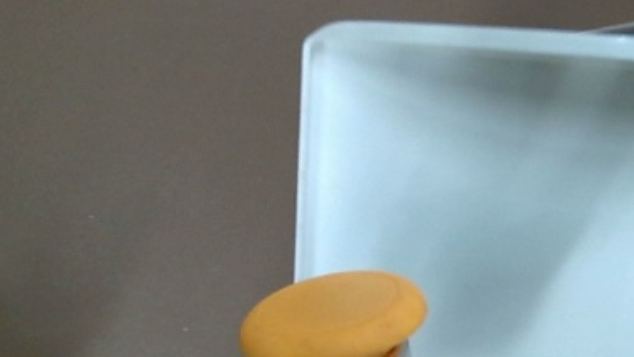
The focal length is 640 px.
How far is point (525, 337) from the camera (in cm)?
21.2
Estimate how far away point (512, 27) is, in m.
0.403
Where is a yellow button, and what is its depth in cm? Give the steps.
Pixel: (341, 321)
Edge pixels: (243, 322), (420, 322)
Apparent size = 420 - 243 = 177 px
Physical size ≈ 3.9 cm
Distance from the camera = focal length · physical size / apparent size = 640 · 3.9 / 177 = 14.1 cm
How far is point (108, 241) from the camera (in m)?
0.414
